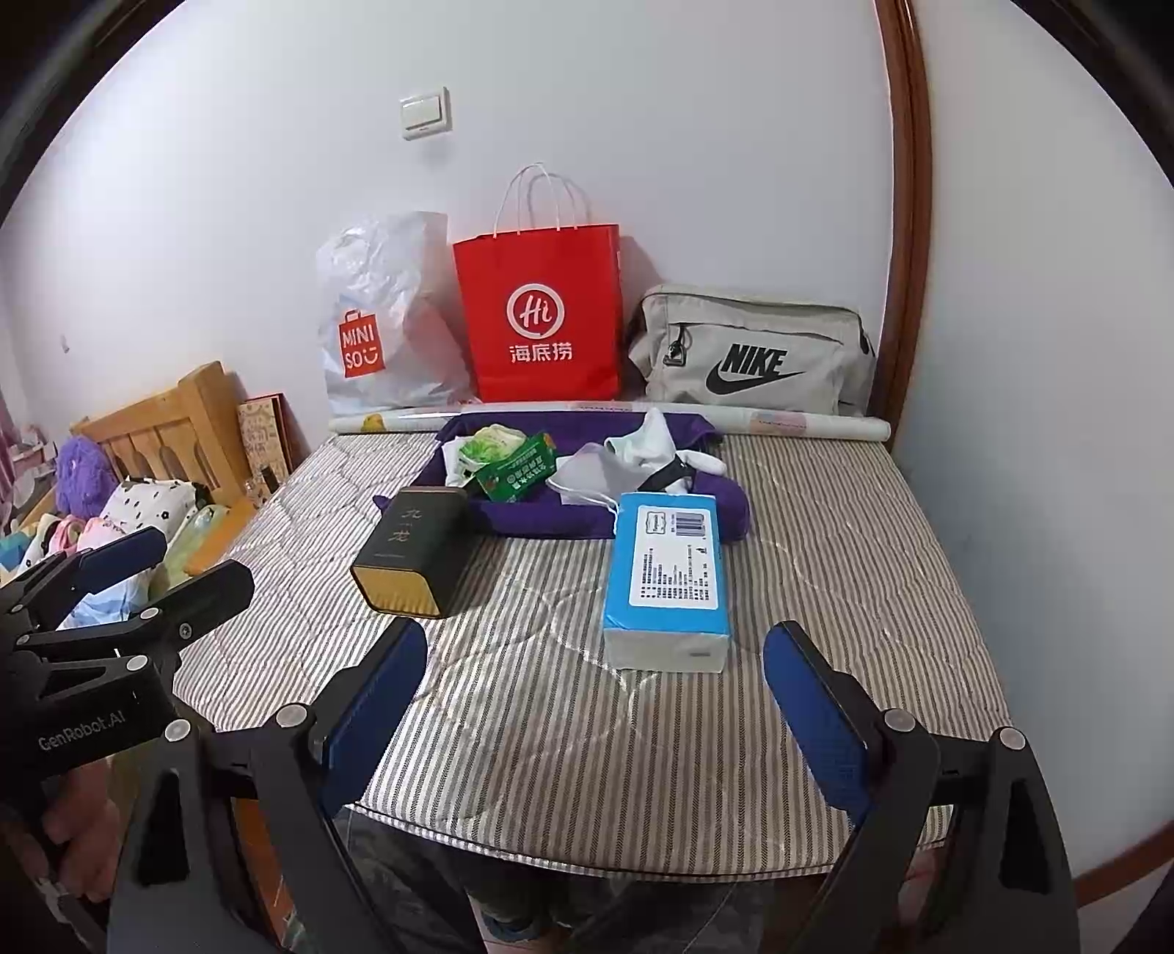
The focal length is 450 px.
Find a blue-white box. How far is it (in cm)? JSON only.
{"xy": [668, 573], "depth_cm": 33.4}
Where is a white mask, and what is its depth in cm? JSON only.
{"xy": [587, 470], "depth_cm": 49.2}
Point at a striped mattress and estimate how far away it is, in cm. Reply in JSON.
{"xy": [587, 734], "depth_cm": 29.4}
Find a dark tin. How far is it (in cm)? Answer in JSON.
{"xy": [414, 551], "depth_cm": 36.2}
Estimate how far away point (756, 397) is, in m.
0.596
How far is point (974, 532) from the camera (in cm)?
48.1
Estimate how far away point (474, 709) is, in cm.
31.1
